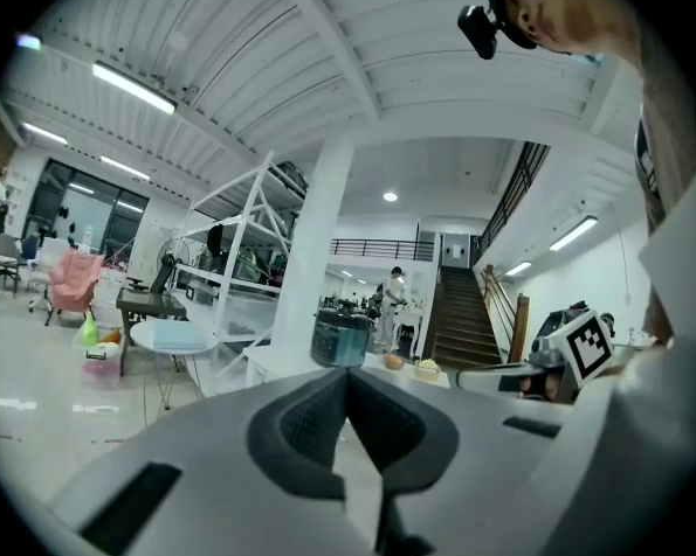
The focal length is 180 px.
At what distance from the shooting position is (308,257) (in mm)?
1324

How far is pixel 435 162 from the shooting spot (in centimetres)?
456.8

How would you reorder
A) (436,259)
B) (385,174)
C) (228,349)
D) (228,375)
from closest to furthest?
(228,375) → (228,349) → (436,259) → (385,174)

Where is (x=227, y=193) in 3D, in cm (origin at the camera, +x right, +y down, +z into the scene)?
(-124.5, -88.9, 151.0)

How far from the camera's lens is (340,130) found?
149.1 cm

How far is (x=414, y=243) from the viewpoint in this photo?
7047mm

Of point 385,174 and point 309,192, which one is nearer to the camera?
point 309,192

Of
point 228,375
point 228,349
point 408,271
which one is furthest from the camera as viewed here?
point 408,271

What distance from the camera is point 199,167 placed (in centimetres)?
249.2

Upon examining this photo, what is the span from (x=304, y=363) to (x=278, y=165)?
1.54m

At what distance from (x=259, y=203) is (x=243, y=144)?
1.39 metres

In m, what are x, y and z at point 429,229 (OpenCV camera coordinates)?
(3.582, -2.134, 7.184)

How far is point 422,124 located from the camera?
118.3 cm

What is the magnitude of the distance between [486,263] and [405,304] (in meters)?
3.18

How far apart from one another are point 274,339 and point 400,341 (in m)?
3.29

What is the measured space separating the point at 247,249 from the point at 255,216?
0.86 m

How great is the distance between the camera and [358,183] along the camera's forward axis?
6.39 meters

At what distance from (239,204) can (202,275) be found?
1039 millimetres

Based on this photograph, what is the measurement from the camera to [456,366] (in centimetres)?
241.4

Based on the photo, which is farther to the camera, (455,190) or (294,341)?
(455,190)

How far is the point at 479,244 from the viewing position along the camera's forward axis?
550.5cm

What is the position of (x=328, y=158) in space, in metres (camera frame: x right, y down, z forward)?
(-0.182, -1.128, 1.463)

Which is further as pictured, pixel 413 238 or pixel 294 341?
pixel 413 238
